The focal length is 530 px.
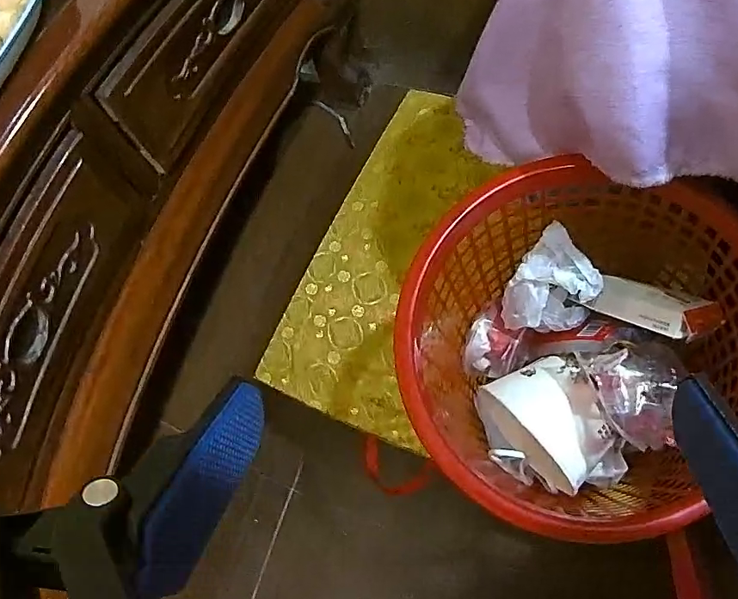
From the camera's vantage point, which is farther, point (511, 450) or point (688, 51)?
point (511, 450)

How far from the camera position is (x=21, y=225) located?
336mm

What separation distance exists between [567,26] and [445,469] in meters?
0.218

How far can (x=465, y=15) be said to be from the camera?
0.630 meters

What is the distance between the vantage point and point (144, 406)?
2.229 ft

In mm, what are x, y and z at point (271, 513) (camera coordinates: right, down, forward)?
(-123, 254, 589)

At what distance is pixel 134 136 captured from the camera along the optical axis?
1.367 ft

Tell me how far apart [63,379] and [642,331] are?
0.459m

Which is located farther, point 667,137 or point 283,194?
point 283,194

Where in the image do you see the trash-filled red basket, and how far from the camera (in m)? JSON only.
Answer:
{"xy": [433, 270], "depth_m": 0.281}

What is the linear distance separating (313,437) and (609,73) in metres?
0.512

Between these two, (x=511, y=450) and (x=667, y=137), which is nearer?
(x=667, y=137)

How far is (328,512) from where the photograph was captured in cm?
57.5

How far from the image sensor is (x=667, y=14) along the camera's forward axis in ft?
0.600

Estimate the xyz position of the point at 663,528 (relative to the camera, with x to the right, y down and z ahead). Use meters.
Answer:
(0.123, 0.106, 0.193)

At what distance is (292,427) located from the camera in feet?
2.037

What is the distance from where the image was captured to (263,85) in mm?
553

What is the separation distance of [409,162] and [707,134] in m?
0.345
